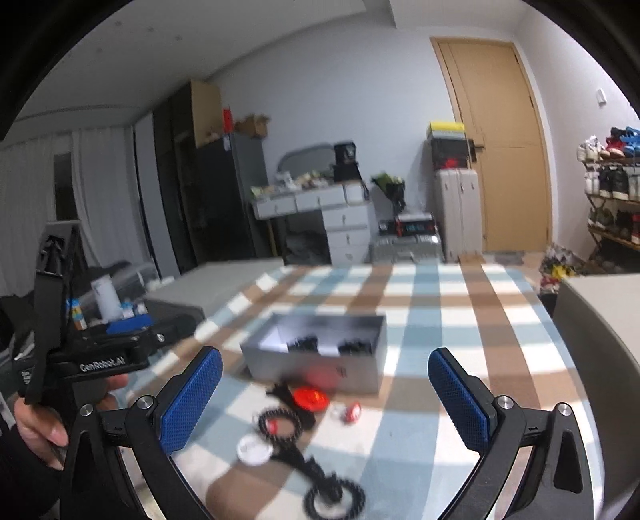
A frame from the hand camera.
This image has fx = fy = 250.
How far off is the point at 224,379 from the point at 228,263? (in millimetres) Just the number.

637

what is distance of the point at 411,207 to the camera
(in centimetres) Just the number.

169.4

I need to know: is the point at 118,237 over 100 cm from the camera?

Yep.

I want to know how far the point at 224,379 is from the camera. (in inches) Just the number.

13.1

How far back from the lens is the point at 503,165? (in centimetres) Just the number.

155.7

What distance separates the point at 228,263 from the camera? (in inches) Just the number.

35.2

